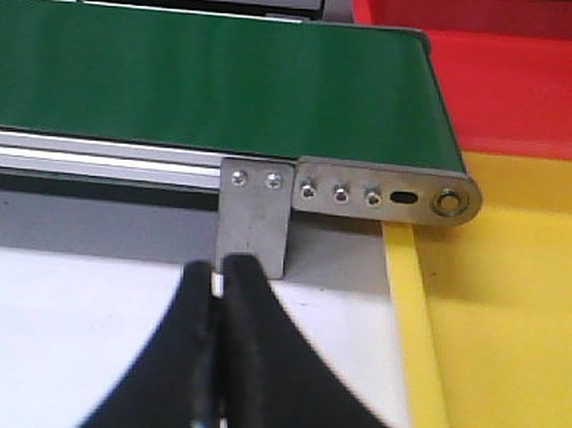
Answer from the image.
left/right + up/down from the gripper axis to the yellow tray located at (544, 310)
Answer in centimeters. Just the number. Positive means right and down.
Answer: [15, 13]
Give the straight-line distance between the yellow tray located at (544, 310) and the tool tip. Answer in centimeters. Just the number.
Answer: 28
